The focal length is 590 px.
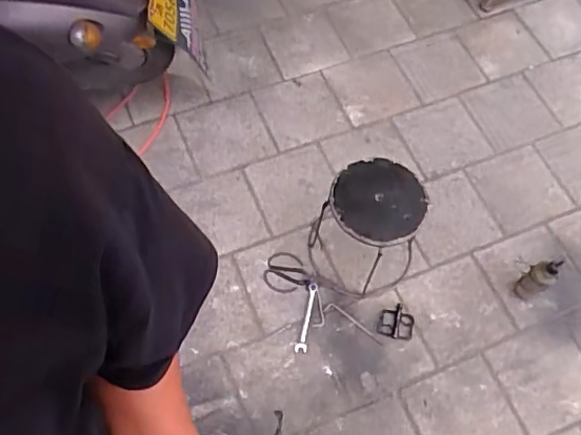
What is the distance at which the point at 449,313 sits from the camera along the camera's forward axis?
1552 mm

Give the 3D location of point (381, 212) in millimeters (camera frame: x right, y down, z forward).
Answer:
(213, -11, 1372)

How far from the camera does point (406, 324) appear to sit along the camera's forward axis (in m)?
1.54

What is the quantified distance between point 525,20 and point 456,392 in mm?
1293

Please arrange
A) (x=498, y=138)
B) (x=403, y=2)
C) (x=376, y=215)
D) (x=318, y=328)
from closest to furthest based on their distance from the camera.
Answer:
(x=376, y=215) → (x=318, y=328) → (x=498, y=138) → (x=403, y=2)

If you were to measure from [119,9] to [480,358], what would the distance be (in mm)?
1221

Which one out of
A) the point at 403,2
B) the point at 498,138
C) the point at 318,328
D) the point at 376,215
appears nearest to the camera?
the point at 376,215

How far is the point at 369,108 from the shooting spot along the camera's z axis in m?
1.80

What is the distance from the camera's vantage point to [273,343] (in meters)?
1.50

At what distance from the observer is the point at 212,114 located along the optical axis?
1.74 metres

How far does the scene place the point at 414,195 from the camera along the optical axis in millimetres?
1381

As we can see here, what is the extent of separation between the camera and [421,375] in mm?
1482

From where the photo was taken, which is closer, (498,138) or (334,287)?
(334,287)

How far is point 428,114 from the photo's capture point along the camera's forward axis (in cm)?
183.4

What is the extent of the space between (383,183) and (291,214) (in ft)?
1.12

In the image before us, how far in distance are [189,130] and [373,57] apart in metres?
0.68

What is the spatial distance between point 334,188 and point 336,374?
47.0cm

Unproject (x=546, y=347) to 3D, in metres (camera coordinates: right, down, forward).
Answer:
(0.664, 0.337, 1.528)

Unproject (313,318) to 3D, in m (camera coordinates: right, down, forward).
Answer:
(0.059, 0.265, 1.531)

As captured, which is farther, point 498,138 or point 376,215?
point 498,138

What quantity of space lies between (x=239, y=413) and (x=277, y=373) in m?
0.13

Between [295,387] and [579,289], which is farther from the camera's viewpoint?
[579,289]

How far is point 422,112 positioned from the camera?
1.83m
